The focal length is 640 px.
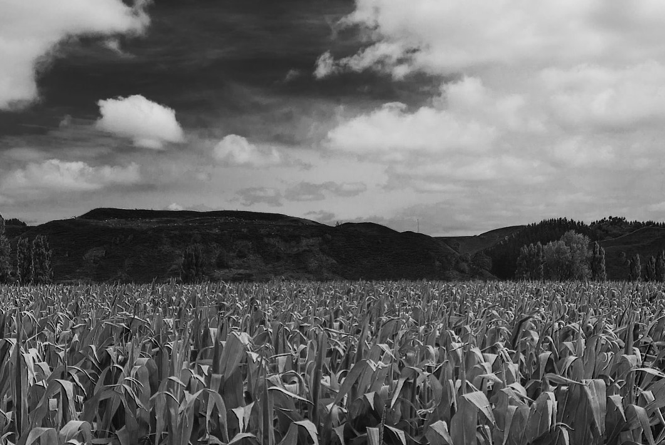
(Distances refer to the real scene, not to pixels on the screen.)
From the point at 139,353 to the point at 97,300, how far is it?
7788mm

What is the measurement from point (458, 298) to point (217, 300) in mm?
5432

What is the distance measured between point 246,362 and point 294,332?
6.29 ft

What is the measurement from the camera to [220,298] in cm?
1386

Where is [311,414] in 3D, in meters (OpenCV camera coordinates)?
(-0.11, 0.97, 3.21)

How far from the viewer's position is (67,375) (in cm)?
382

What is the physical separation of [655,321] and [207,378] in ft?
19.6

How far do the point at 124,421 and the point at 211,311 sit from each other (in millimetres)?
5152

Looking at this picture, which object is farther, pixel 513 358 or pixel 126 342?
pixel 126 342

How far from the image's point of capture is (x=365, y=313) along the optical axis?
9.09m

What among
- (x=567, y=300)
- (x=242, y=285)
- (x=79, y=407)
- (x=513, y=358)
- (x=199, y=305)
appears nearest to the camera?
(x=79, y=407)

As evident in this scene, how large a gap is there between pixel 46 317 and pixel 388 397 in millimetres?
6401

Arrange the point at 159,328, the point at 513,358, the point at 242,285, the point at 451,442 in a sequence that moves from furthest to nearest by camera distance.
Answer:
1. the point at 242,285
2. the point at 159,328
3. the point at 513,358
4. the point at 451,442

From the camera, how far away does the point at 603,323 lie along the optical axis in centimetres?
741

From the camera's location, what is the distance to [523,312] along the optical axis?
9.70m

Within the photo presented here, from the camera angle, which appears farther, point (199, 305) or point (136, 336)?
point (199, 305)

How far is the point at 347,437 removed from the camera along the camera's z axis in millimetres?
3193

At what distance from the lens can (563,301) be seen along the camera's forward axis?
1318 cm

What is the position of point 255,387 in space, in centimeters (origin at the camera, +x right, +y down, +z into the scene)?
(-39, 83, 322)

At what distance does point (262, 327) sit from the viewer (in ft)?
19.5

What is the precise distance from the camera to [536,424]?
2.91 metres

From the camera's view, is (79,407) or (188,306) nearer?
(79,407)

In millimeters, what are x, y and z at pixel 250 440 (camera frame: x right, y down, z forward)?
(-367, 982, 2862)
